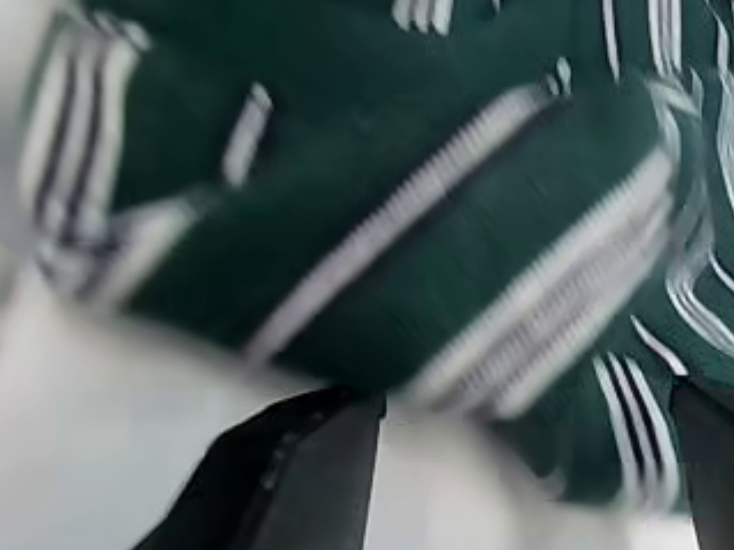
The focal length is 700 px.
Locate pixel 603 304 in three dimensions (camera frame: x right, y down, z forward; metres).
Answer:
(0.034, 0.004, 0.099)

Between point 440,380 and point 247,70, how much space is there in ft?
0.164

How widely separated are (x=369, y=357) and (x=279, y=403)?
0.014 meters

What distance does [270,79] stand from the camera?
0.106 meters

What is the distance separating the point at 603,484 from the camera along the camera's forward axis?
0.339 ft

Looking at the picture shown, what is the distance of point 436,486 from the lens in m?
0.102

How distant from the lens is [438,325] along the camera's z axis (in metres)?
0.092

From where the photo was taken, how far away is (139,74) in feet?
0.338

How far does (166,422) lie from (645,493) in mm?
72

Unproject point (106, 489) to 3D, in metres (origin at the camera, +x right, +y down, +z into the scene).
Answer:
(-0.030, 0.025, 0.085)

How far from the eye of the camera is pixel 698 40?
0.636 ft

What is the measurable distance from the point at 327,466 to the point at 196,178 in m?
0.041

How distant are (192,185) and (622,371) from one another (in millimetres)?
71

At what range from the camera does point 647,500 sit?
0.344 ft

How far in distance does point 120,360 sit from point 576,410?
0.062 m

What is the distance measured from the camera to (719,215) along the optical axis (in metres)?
0.157

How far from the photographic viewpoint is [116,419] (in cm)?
8.9

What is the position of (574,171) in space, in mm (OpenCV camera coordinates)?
(28, -14, 96)
